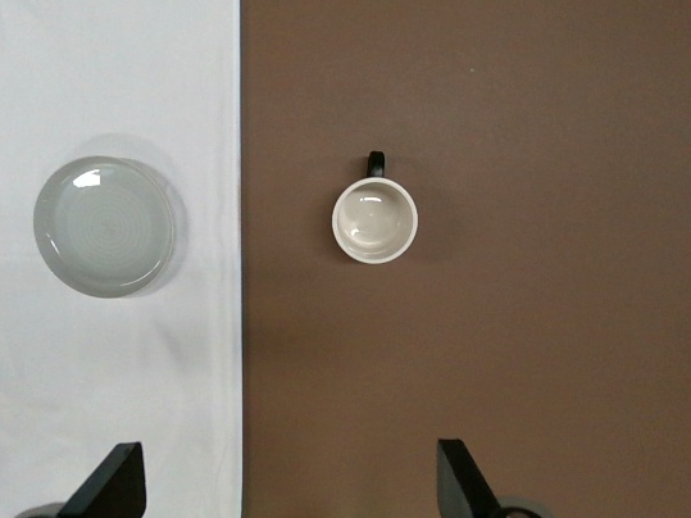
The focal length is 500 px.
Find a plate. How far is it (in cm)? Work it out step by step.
Pixel: (103, 214)
Opposite edges: (33, 226), (173, 226)
Size in pixels = 173 - 33 = 140 px
Real size: about 18.1 cm
Depth = focal length * real size / size in pixels = 500 * 18.1 / 140 = 64.6 cm
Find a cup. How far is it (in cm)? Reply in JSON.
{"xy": [376, 212], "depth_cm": 63.4}
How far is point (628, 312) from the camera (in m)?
0.64
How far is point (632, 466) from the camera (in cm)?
67.3
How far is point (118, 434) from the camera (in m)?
0.70
